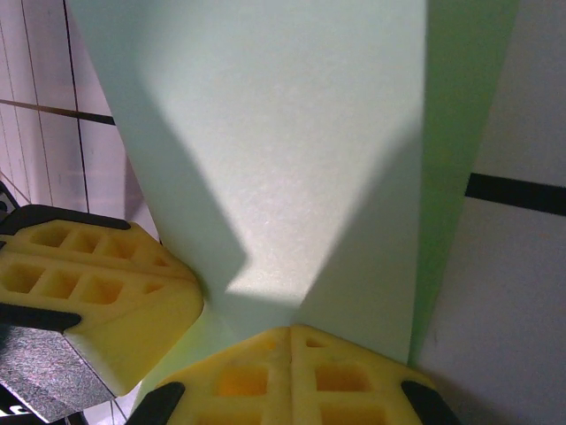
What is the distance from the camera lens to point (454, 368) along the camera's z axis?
0.212 feet

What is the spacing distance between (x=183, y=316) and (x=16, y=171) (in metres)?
0.40

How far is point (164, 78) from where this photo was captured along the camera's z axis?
0.283 ft

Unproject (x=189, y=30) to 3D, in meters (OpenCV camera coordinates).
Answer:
(-0.020, -0.040, 0.075)

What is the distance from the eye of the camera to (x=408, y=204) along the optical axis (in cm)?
6.2

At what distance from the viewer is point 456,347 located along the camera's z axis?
0.06 metres

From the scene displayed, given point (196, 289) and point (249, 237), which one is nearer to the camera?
point (249, 237)

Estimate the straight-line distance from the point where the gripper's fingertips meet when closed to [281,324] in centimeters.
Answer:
0.6

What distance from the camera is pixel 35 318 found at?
0.308ft

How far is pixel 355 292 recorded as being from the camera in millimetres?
75

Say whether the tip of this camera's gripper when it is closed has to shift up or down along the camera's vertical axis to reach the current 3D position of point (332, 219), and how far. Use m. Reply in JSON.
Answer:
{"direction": "up", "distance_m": 0.034}

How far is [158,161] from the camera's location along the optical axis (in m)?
0.10

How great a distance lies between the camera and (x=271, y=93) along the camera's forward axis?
7.1 cm

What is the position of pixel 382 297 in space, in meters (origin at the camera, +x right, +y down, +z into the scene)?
(0.020, 0.016, 0.071)

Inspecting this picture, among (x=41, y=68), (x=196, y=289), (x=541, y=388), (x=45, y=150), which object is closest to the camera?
(x=541, y=388)

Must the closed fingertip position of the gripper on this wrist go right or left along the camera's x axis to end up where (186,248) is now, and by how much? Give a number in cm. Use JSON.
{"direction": "left", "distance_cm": 3.5}

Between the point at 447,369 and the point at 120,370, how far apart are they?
9.3 centimetres

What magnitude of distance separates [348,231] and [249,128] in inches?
1.24

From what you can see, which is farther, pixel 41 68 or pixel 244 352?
pixel 41 68

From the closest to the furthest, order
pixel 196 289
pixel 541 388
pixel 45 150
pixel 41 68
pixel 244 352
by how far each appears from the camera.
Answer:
pixel 541 388 < pixel 244 352 < pixel 196 289 < pixel 41 68 < pixel 45 150

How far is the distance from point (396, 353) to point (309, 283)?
24mm

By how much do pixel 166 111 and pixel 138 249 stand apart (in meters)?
0.06

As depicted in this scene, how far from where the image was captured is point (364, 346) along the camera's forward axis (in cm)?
7.8

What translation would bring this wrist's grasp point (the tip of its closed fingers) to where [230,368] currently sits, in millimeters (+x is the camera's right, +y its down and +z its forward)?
(-13, -3, -22)

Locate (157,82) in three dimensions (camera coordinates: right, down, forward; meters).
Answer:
(-0.032, -0.034, 0.088)

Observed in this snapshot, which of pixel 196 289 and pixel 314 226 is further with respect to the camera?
pixel 196 289

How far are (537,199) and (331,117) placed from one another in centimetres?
3.6
